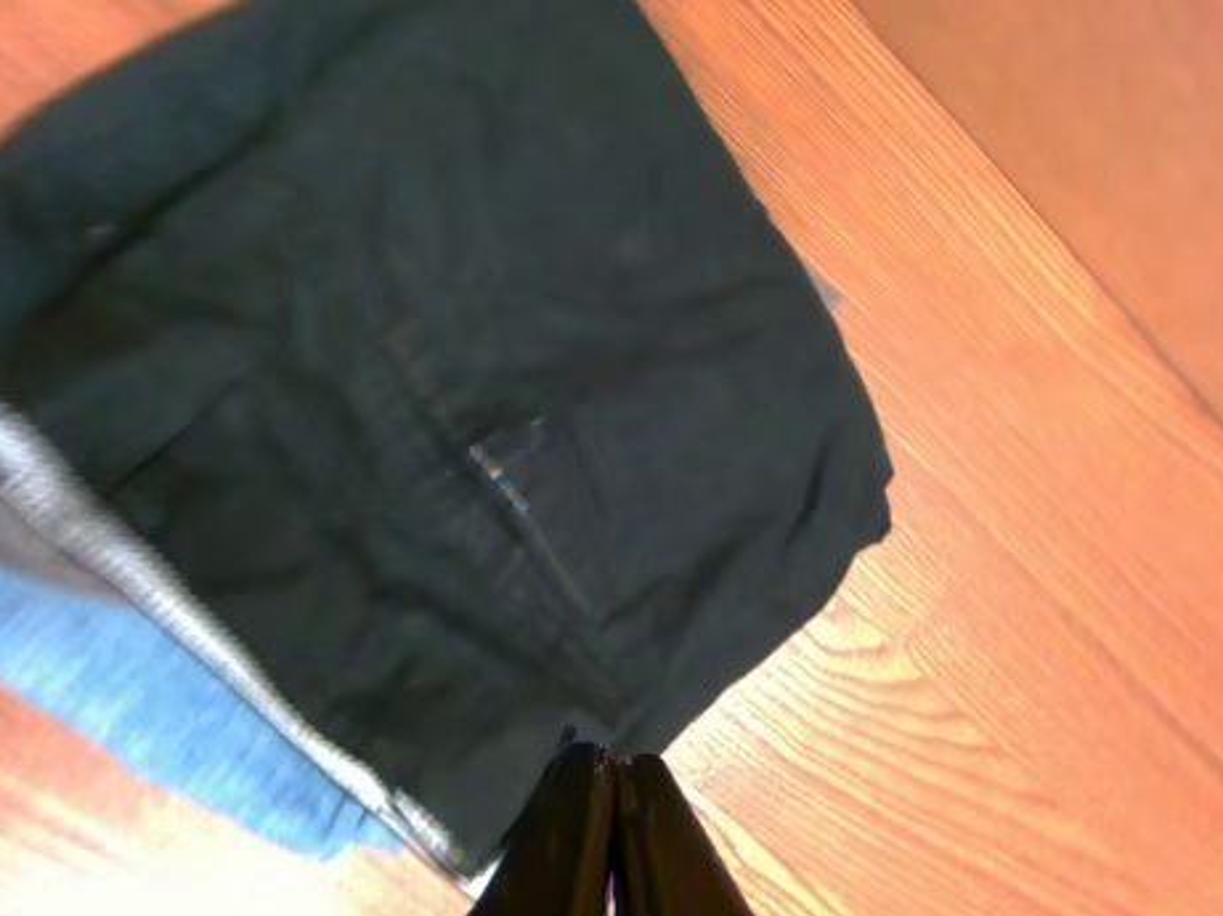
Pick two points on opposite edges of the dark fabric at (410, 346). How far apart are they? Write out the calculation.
Actual size ≈ 31.9 cm
Opposite edges: (148, 51), (717, 692)
Apparent size = √((717 − 148)² + (692 − 51)²) = 857 px
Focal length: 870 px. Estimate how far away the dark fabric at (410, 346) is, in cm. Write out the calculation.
Depth = focal length × actual size / apparent size = 870 × 31.9 / 857 = 32.4 cm
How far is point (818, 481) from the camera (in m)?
0.351
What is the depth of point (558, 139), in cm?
33.7
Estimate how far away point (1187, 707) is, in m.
0.523
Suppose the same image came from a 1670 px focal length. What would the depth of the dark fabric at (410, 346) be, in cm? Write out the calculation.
Depth = focal length × actual size / apparent size = 1670 × 31.9 / 857 = 62.2 cm
